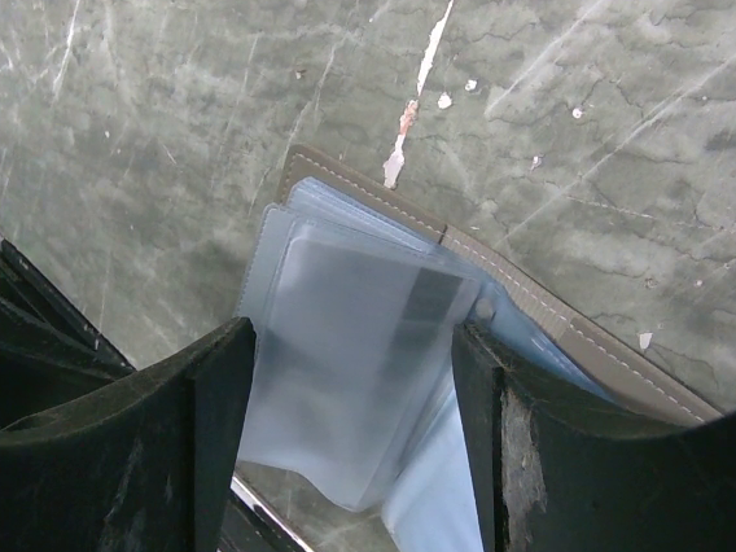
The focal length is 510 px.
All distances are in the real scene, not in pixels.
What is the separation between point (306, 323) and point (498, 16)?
3.88 inches

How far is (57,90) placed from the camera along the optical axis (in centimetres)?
25.5

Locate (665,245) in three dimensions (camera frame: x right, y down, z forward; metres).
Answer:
(0.070, -0.007, 0.118)

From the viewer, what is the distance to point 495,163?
136 mm

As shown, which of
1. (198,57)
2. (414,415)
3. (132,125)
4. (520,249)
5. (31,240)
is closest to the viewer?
(520,249)

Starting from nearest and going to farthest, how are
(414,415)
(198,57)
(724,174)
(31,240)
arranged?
(724,174) < (414,415) < (198,57) < (31,240)

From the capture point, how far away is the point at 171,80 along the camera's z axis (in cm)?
20.3

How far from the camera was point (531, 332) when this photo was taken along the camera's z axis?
5.53 inches

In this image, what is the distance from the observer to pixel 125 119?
22.8 centimetres

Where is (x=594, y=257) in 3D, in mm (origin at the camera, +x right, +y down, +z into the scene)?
(57, -5, 128)

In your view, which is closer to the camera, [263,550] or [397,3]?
[397,3]

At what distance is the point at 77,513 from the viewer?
62mm

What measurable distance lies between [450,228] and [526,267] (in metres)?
0.025

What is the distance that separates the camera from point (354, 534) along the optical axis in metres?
0.209

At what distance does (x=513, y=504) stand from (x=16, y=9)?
320 mm

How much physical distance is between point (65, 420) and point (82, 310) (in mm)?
257

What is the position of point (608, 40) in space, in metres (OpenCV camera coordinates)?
(0.055, -0.054, 0.114)

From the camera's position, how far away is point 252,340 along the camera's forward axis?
5.79 inches

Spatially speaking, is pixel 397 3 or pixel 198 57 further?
pixel 198 57

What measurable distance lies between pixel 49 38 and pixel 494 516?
0.934 ft

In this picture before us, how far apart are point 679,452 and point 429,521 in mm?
138

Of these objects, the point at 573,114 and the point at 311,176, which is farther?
the point at 311,176

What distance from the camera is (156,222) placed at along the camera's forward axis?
23.4 centimetres
